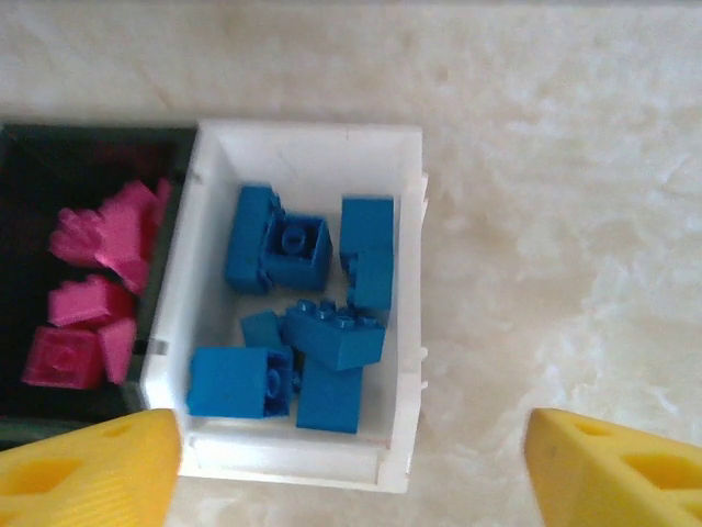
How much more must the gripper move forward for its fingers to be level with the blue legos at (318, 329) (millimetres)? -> The blue legos at (318, 329): 118 mm.
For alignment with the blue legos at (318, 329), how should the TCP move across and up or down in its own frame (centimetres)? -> The alignment correction needed for the blue legos at (318, 329) in the gripper's frame is 1.7 cm to the left and 5.3 cm down.
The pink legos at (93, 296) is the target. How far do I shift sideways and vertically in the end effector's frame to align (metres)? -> Shift 0.150 m to the left and 0.051 m down.
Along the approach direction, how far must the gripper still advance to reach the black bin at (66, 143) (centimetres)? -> Still 18.2 cm.
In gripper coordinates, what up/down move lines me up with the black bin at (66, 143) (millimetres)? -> For the arm to point straight at the black bin at (66, 143), its up/down shift in the gripper's frame is 31 mm up.
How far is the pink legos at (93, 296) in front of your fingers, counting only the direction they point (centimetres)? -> The pink legos at (93, 296): 14.9 cm.
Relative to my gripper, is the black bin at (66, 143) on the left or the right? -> I'm going with left.
